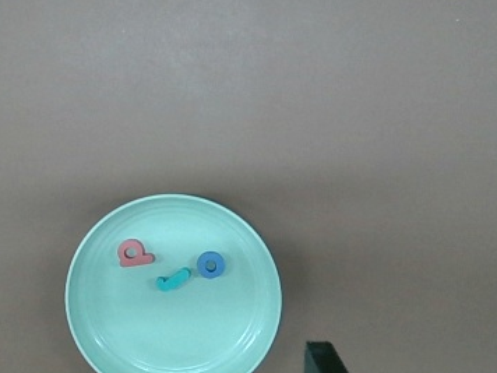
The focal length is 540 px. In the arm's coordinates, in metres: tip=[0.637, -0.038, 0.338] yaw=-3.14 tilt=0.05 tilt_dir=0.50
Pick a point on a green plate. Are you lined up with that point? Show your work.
Green plate: pixel (177, 347)
Where the gripper would land: (186, 173)
Offset right in the picture ≈ -0.010 m
Offset up in the picture ≈ -0.167 m
Picture right, in the arm's axes = (cos(yaw), sin(yaw)) = (cos(-3.14), sin(-3.14)) = (-1.000, -0.002)
Picture up, in the arm's axes = (-sin(yaw), cos(yaw)) = (0.002, -1.000)
Move = offset right * picture right + offset up * picture up = -0.010 * (-1.000, -0.002) + (-0.167) * (0.002, -1.000) = (0.010, 0.167) m
New position = tip + move = (0.637, -0.038) + (0.010, 0.167) = (0.647, 0.129) m
Length of the move = sqrt(0.010^2 + 0.167^2) = 0.167 m
Lined up (within 0.02 m)? 0.167 >= 0.02, so no
